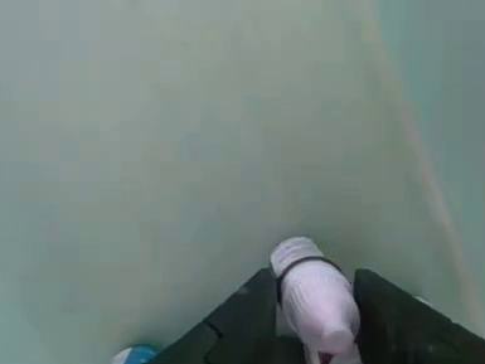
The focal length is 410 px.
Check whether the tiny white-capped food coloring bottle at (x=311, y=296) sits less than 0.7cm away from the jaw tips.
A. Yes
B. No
B
